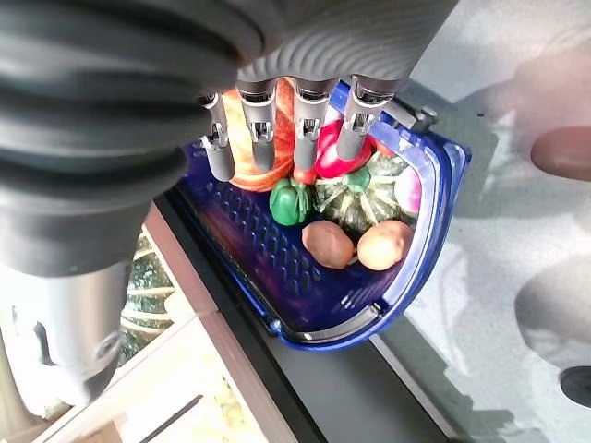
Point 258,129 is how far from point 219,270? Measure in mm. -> Approx. 322 mm
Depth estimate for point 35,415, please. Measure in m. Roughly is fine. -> Approx. 0.45 m
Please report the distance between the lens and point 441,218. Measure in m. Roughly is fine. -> Approx. 0.24 m
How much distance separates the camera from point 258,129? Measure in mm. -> Approx. 150 mm
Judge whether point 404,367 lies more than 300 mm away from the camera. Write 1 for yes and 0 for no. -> 1
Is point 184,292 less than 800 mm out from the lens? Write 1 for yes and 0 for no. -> 1
